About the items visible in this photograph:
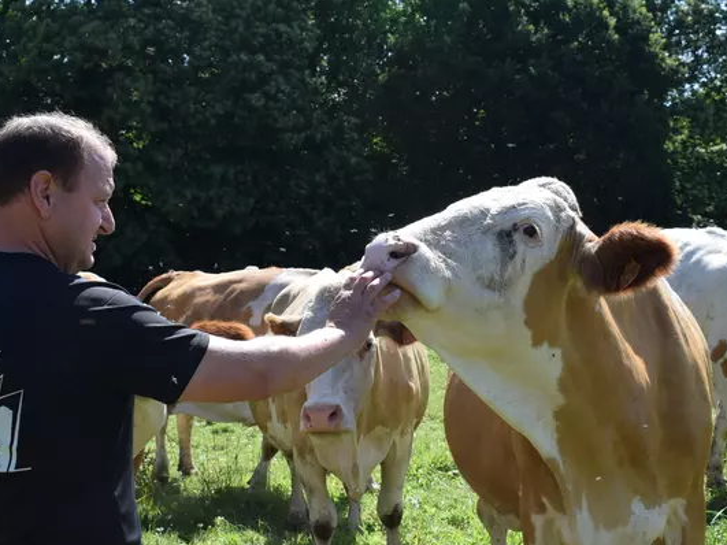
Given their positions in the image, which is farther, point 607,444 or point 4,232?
point 607,444

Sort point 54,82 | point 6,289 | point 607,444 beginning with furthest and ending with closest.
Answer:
point 54,82, point 607,444, point 6,289

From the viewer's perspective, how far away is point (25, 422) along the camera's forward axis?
6.32ft

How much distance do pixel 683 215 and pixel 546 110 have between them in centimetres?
609

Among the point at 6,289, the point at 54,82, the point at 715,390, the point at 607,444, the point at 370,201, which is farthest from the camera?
the point at 370,201

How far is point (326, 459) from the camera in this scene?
5517 millimetres

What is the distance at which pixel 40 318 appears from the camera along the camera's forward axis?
192cm

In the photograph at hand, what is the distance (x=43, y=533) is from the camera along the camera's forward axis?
6.45 ft

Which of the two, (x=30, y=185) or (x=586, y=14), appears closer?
(x=30, y=185)

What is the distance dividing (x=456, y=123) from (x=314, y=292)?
21031 mm

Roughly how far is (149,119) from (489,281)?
1921cm

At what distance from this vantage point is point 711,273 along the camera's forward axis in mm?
8064

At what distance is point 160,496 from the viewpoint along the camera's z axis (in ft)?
24.9

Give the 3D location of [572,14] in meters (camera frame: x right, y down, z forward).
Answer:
(5.97, -7.35, 25.01)

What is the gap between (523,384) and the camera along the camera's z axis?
2941mm

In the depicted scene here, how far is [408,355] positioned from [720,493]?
9.79ft

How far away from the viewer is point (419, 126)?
26.2 m

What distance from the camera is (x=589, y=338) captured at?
3.03 m

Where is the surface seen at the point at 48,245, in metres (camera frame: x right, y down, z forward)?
(-0.75, -0.06, 2.10)

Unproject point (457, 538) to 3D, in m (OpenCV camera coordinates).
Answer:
(0.65, 1.84, 6.05)

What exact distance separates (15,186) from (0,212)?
80mm

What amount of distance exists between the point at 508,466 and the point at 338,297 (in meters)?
1.86

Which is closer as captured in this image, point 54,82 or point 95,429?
point 95,429
